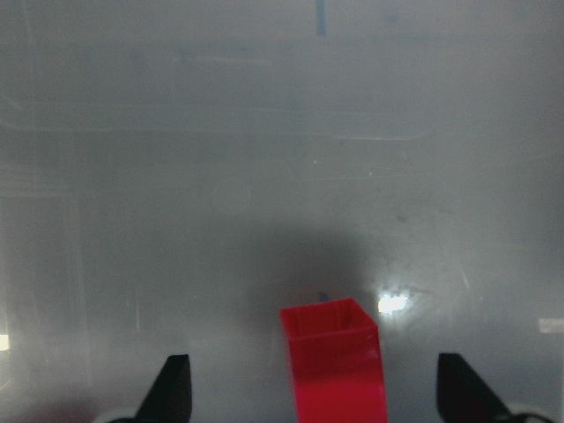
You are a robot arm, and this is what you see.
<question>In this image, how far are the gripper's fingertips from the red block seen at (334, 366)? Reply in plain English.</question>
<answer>The straight-line distance between the gripper tips and the red block seen at (334, 366) is 2.6 cm.</answer>
